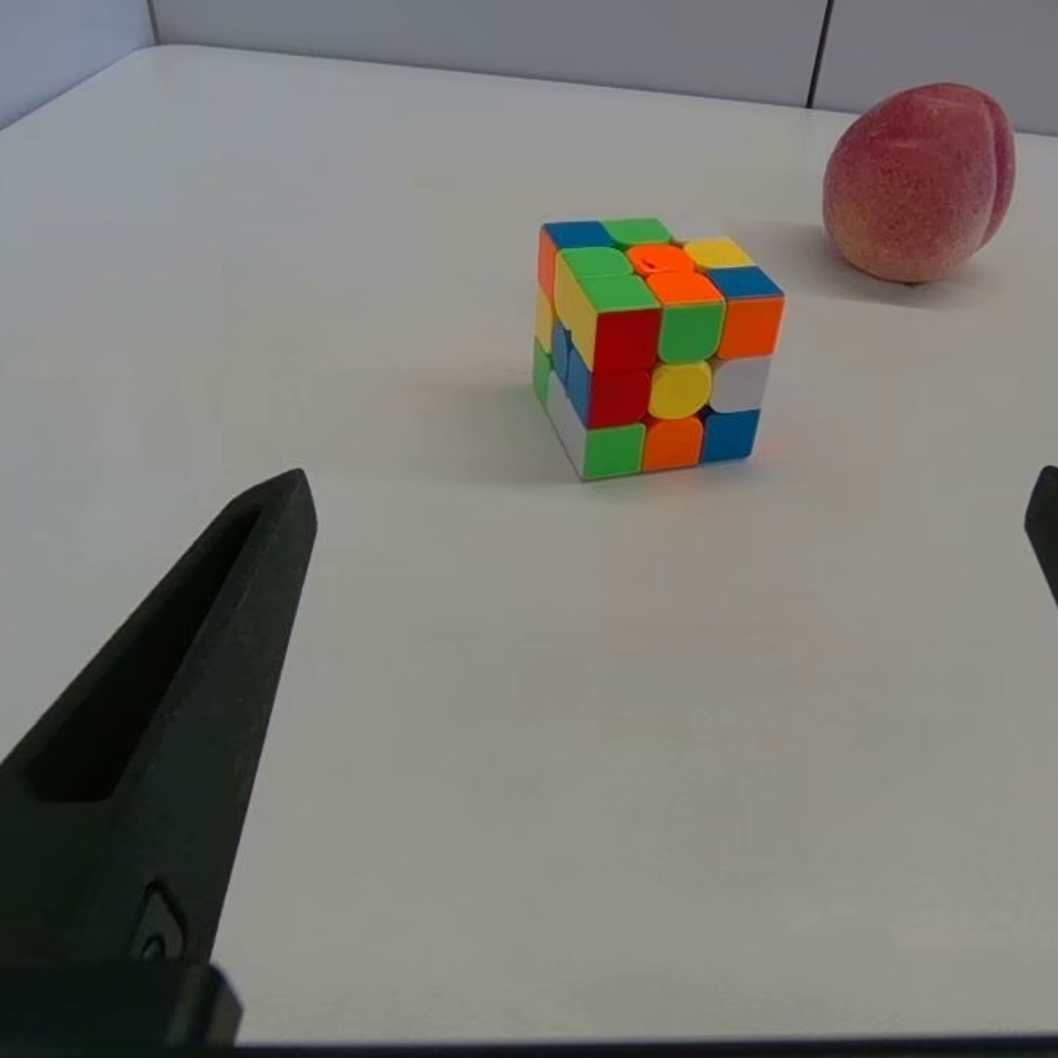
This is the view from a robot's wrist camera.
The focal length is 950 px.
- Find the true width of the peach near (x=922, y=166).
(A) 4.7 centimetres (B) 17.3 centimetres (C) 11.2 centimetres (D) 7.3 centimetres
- (D) 7.3 centimetres
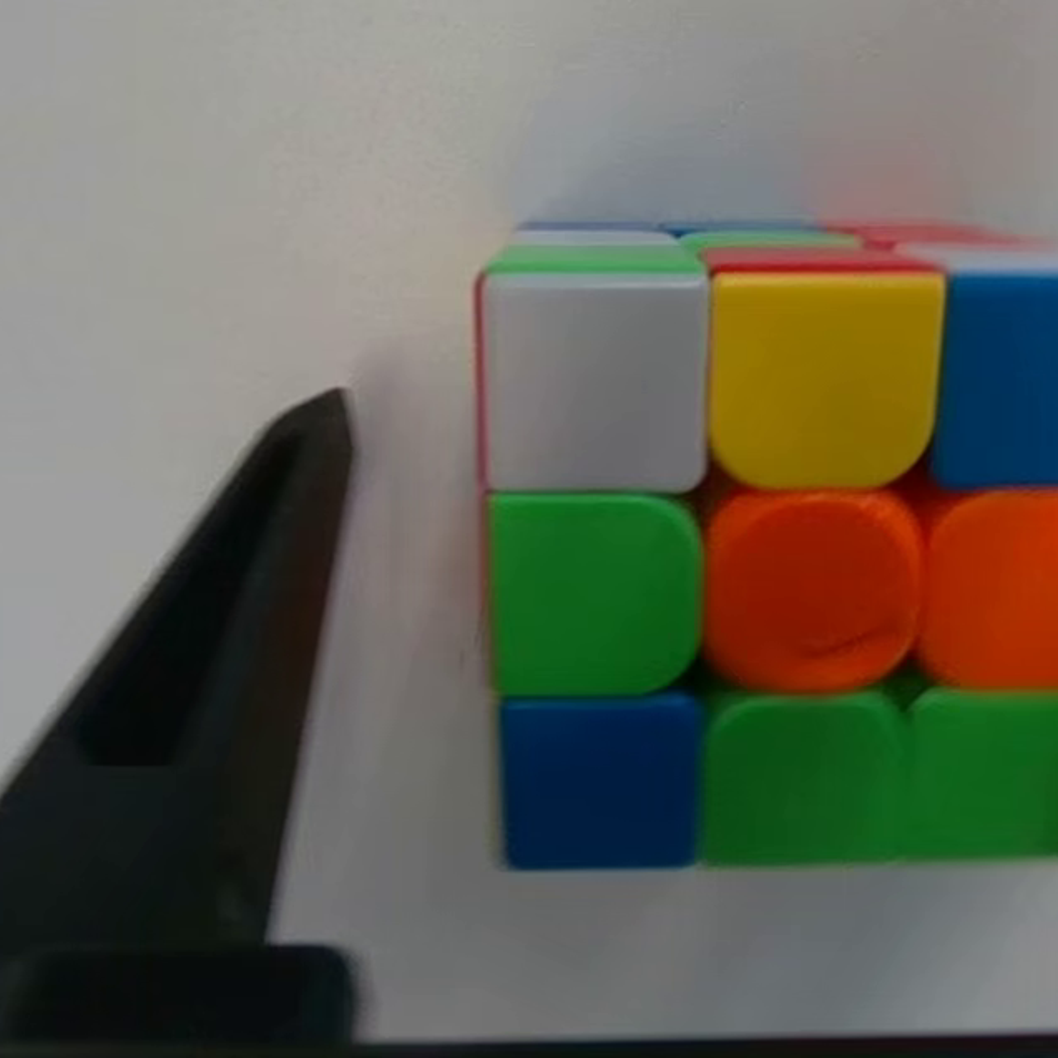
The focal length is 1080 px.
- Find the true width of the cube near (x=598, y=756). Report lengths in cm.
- 1.8 centimetres.
